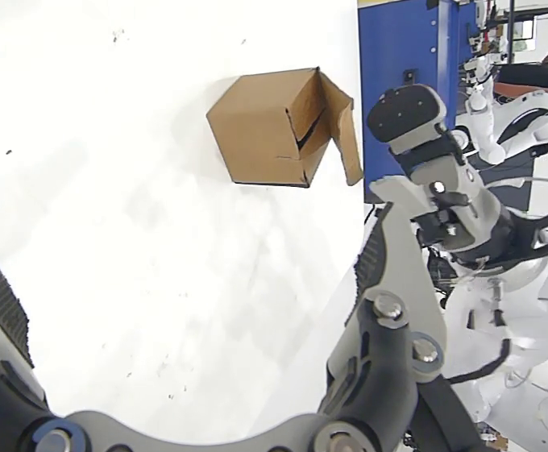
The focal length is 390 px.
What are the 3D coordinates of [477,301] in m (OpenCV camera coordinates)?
(0.183, 0.068, 0.391)

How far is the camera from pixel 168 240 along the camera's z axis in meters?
0.32

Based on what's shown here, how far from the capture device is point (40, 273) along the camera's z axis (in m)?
0.21

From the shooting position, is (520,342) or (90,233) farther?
(520,342)

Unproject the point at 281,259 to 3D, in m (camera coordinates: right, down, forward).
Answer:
(0.009, 0.044, 0.530)

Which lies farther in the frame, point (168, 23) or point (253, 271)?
point (253, 271)

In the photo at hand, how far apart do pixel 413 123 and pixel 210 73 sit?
0.591 feet

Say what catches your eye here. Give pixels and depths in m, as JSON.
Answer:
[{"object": "carton", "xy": [263, 131], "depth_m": 0.334}]

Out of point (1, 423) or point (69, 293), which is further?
point (69, 293)

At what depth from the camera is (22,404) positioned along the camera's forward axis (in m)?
0.06

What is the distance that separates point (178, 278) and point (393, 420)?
0.28 metres

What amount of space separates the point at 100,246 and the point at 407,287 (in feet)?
0.70

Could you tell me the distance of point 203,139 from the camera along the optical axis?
1.132 ft

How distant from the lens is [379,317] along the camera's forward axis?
90mm

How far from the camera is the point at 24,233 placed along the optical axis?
7.85 inches

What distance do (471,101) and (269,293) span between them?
2.12 meters

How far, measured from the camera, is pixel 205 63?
334 mm

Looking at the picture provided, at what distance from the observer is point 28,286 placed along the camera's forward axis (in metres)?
0.21
